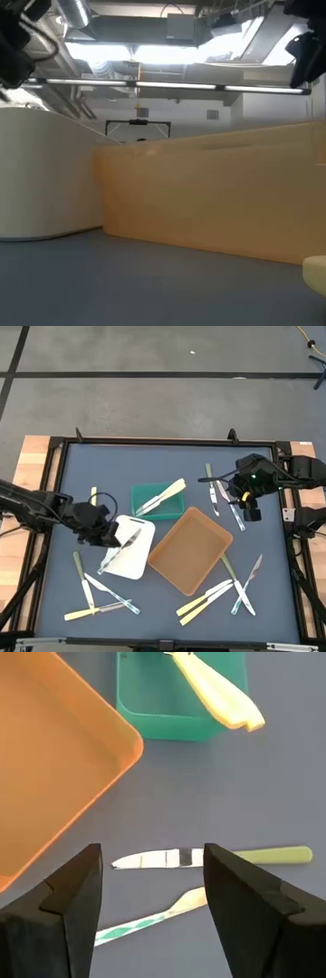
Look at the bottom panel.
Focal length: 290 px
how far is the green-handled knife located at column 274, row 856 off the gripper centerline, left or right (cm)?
Right 15.9 centimeters.
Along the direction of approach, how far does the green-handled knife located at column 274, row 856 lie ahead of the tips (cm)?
19.3 centimeters.
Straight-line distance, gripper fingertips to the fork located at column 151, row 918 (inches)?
8.2 inches.
